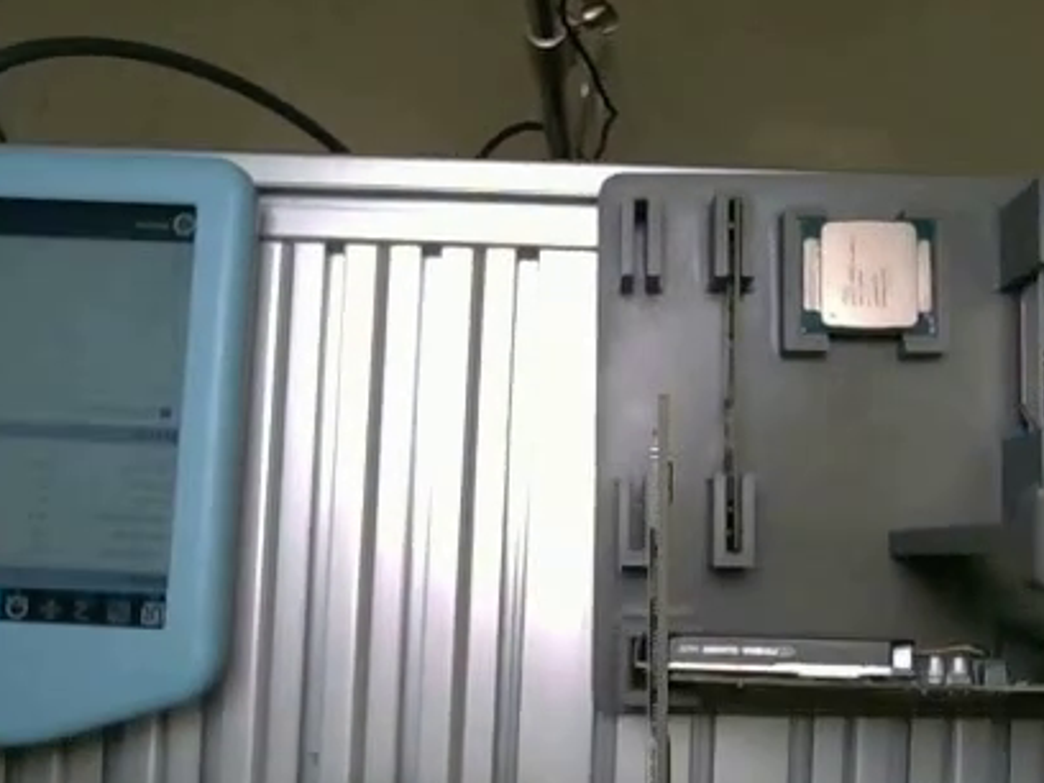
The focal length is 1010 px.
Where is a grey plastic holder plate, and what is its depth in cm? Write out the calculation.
Position in the image: (863, 441)
Edge pixels: (600, 440), (999, 443)
Apparent span = sqrt((999 - 600)**2 + (443 - 440)**2) = 399 px
Actual span ~ 15.9 cm
Depth = focal length * actual span / apparent span = 1010 * 15.9 / 399 = 40.2 cm
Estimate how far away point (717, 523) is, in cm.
38.3
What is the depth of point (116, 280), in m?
0.39
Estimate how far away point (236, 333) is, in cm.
38.6
